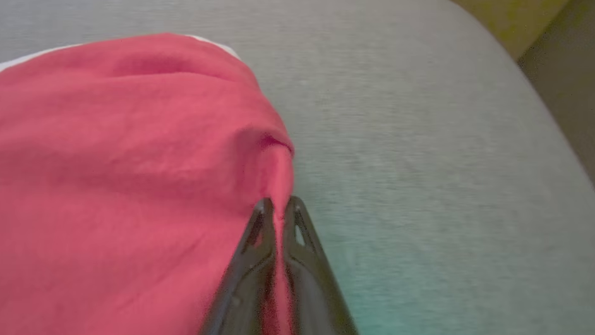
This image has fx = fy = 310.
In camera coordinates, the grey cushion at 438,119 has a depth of 18.8 centimeters.
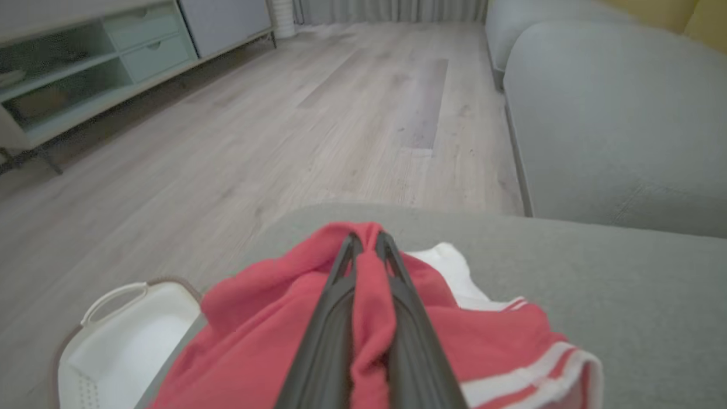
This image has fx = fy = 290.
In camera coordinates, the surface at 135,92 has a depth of 141.7 centimeters.
